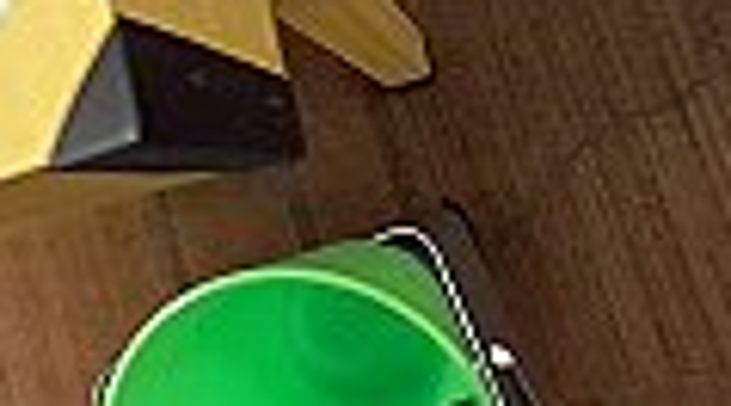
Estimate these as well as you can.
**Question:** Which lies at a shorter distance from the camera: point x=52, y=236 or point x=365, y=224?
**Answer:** Point x=365, y=224 is the nearer one.

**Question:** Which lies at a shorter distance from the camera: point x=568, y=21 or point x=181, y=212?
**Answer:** Point x=568, y=21 is the nearer one.

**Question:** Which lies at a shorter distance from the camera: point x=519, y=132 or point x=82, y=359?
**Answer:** Point x=519, y=132 is the nearer one.

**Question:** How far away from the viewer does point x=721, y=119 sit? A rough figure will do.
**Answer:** Around 79 cm.

